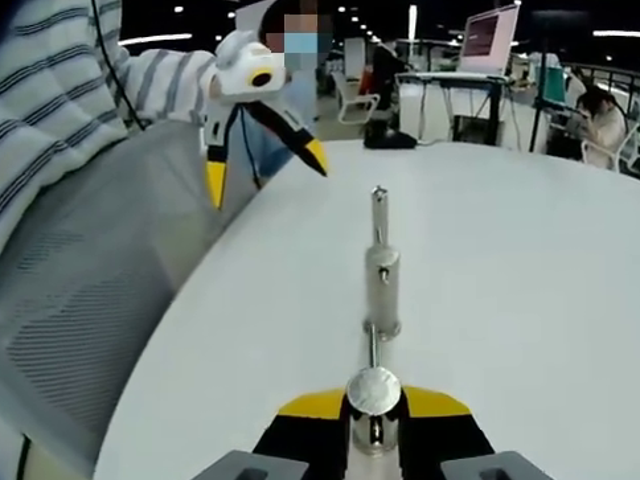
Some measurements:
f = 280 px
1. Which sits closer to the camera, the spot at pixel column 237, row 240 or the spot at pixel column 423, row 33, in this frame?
That would be the spot at pixel column 237, row 240.
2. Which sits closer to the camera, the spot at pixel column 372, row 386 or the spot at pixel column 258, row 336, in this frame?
That would be the spot at pixel column 372, row 386.
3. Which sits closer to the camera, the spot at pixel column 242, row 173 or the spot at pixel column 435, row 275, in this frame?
That would be the spot at pixel column 435, row 275.
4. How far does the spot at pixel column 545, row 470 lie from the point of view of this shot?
The depth is 2.8 inches.
